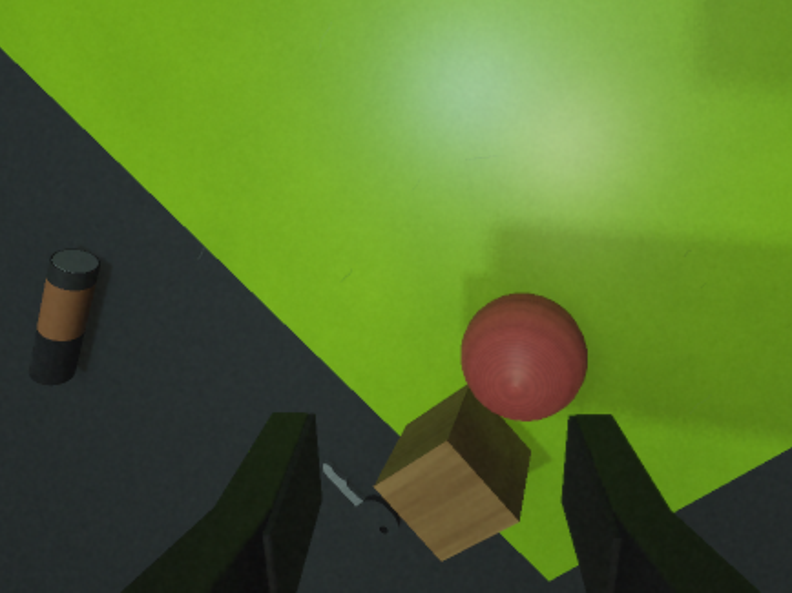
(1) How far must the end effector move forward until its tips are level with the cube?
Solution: 4.8 cm
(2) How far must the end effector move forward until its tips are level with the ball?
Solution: 4.1 cm
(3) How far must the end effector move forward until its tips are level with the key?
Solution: 9.3 cm
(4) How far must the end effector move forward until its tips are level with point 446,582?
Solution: 8.7 cm
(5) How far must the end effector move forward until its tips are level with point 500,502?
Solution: 4.5 cm
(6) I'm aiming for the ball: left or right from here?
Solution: right
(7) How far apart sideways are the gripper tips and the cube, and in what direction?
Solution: right 0.5 cm
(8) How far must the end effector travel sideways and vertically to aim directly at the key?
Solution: left 3.2 cm, down 10.3 cm
